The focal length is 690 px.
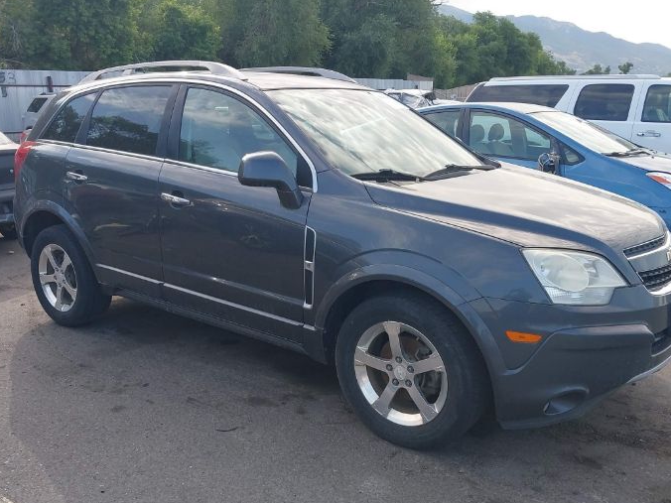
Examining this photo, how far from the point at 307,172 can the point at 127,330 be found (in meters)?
2.27

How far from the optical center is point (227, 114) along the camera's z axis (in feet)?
13.7

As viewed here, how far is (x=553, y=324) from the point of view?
3.03 meters

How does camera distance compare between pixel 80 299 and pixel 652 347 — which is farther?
pixel 80 299

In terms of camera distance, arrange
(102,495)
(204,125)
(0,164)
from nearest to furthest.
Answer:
1. (102,495)
2. (204,125)
3. (0,164)

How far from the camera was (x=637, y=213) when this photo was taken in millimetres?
3835

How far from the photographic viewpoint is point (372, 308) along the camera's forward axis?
343 centimetres

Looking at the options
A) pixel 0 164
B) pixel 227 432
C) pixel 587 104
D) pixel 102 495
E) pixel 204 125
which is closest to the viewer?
pixel 102 495

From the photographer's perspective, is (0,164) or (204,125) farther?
(0,164)

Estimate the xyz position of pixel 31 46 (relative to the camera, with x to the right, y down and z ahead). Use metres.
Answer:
(-14.75, -9.96, 33.28)

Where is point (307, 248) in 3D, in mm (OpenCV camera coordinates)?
(-150, -15, 3648)

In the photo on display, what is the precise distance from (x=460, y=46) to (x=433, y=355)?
2933 inches

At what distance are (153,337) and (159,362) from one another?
512 mm

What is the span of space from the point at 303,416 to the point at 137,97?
244 centimetres

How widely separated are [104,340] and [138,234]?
38.8 inches

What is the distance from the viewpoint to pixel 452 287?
10.4 feet

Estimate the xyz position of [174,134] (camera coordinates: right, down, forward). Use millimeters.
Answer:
(-1024, -743, 4379)

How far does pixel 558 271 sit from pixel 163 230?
2406 millimetres

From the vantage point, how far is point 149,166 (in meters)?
4.42

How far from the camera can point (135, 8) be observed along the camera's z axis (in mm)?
37263

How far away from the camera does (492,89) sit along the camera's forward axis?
959 cm

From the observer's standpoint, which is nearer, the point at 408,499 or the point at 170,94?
the point at 408,499

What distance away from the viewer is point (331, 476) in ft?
10.6
